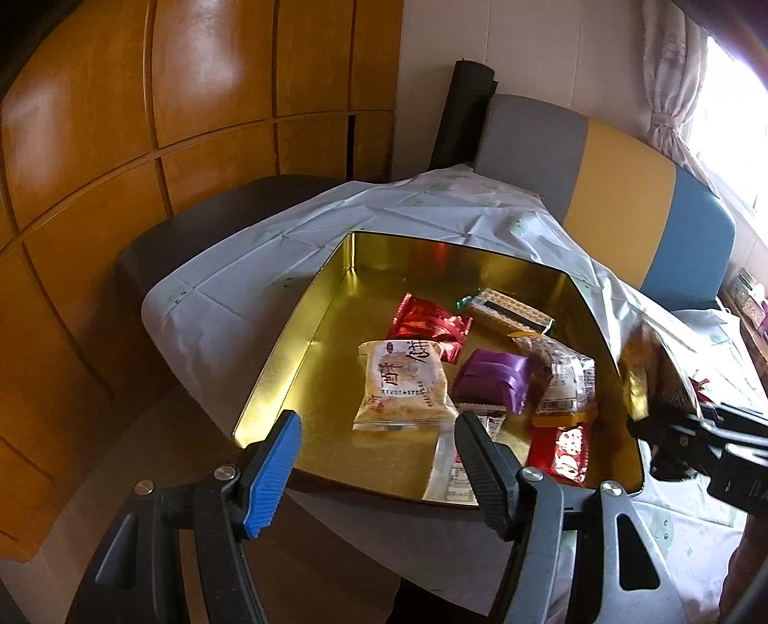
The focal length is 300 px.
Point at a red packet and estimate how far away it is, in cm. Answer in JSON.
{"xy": [429, 327], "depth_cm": 26.2}
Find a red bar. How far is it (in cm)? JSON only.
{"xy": [561, 454], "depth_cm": 17.2}
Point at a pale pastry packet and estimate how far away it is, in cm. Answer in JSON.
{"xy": [403, 386], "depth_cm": 21.4}
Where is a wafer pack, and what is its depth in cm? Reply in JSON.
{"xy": [508, 309], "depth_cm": 28.6}
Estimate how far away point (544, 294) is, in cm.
32.7
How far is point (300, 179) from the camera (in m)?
0.68
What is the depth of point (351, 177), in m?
1.14
